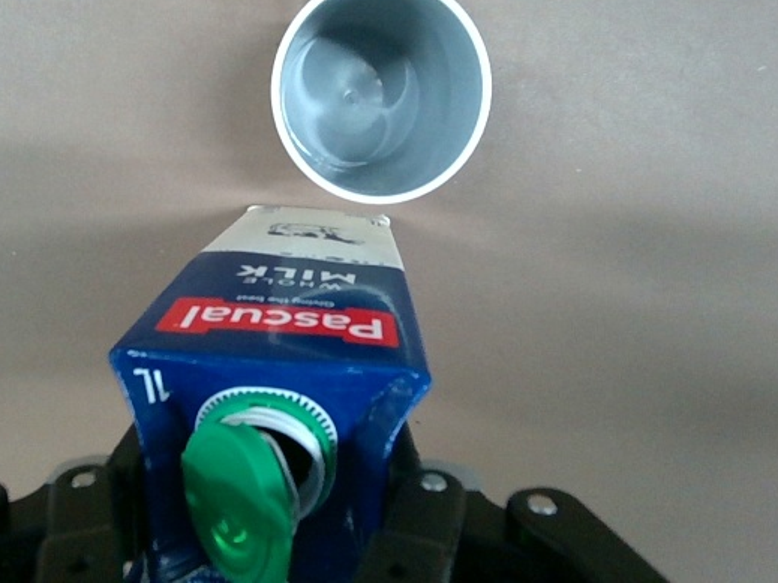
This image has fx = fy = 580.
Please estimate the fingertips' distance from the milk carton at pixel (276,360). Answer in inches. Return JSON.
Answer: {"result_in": 2.5}
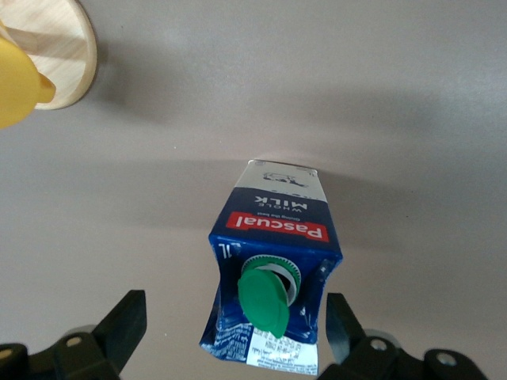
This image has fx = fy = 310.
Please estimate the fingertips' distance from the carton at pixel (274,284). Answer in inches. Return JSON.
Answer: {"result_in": 1.3}
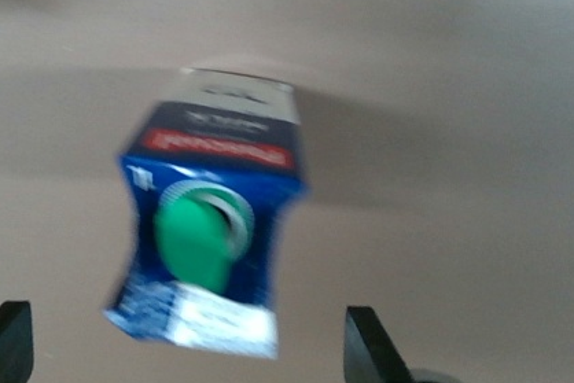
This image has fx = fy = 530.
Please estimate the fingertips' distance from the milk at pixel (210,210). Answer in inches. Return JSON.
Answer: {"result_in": 1.7}
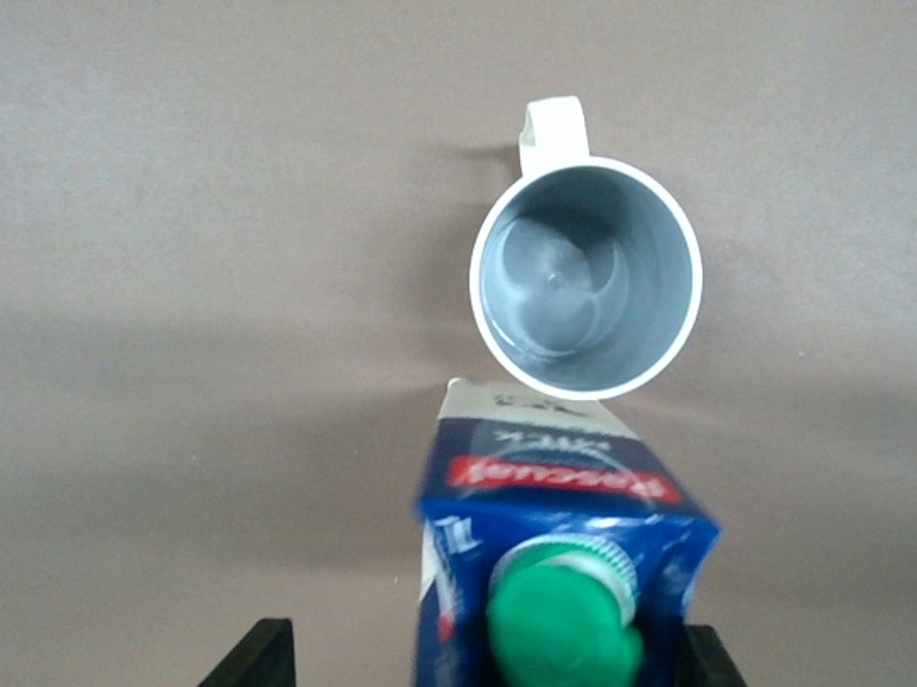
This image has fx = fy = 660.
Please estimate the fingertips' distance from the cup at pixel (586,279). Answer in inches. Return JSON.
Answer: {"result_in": 8.0}
